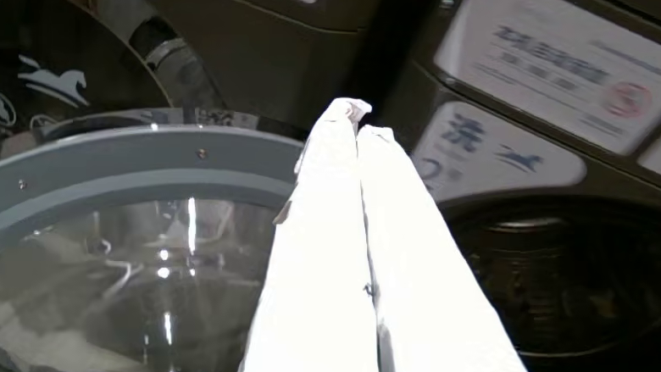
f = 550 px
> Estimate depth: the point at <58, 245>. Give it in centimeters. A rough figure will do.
47
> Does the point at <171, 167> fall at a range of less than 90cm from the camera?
Yes.
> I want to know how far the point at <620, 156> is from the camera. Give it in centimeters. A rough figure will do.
53
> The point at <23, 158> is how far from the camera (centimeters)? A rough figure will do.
40
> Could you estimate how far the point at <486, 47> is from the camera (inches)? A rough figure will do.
19
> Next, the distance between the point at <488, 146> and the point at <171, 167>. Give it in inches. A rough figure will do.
12
